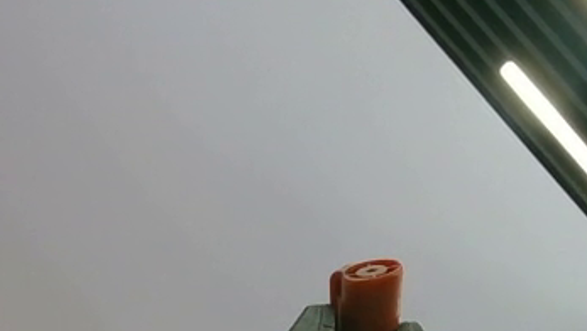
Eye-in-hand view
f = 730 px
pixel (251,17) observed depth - 0.866 m
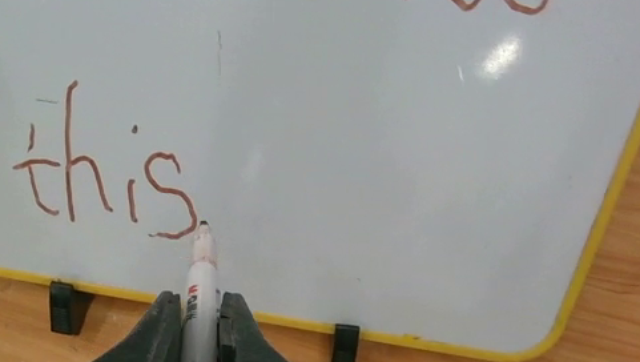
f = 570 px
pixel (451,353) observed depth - 0.315 m
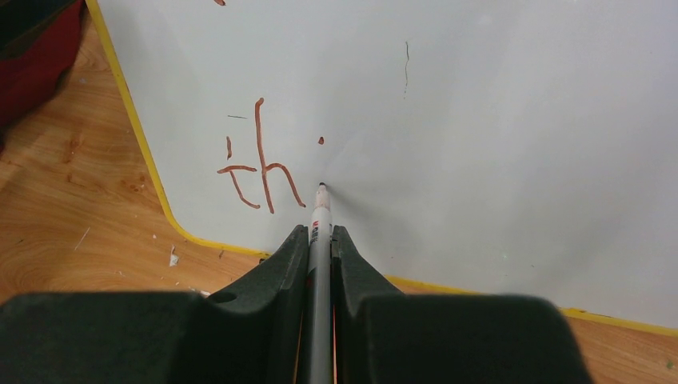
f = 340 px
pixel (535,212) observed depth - 0.171 m
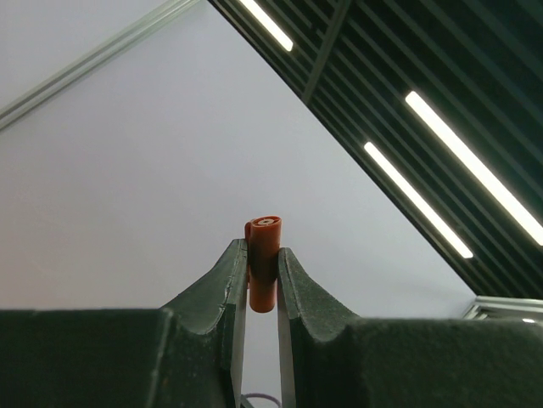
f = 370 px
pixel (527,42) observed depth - 1.637 m
